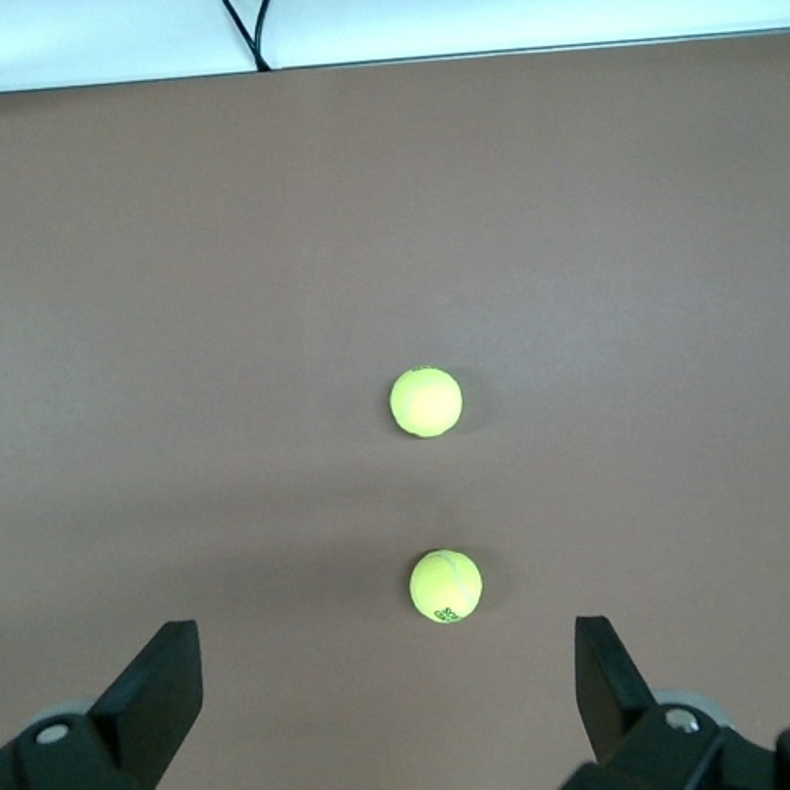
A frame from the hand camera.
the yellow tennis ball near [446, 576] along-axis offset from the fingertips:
40.5 cm
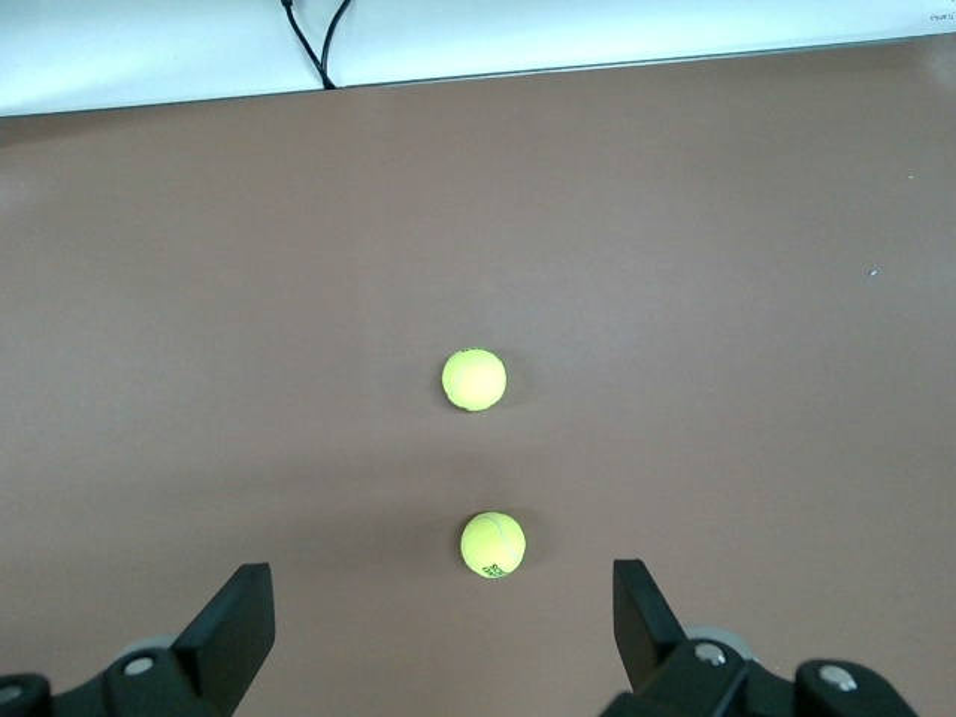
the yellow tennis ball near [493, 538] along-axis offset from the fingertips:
40.8 cm
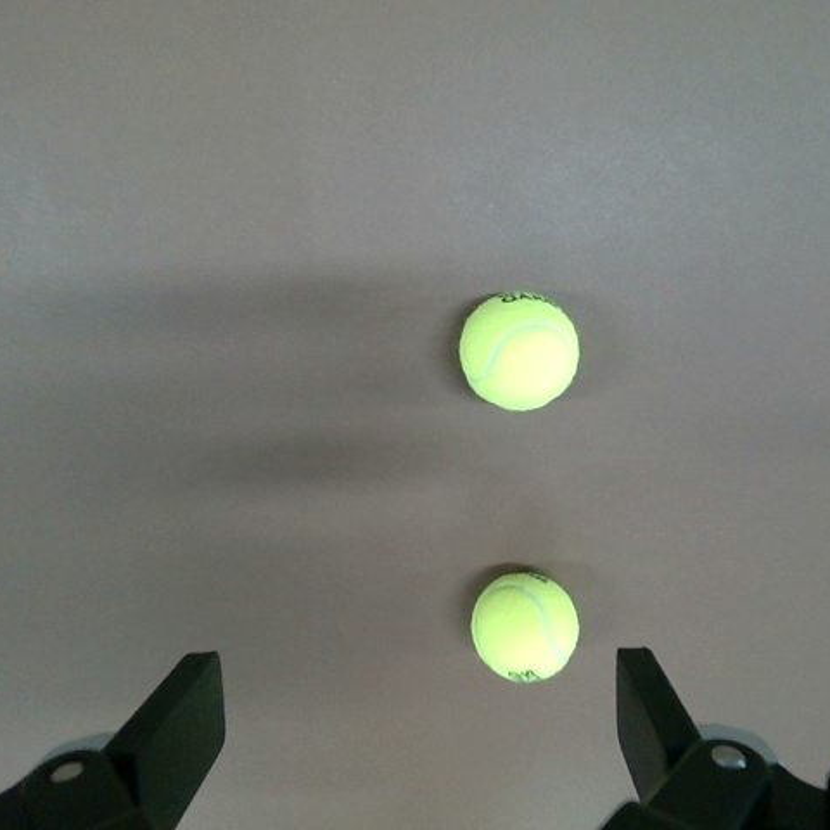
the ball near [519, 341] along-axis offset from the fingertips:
20.2 cm
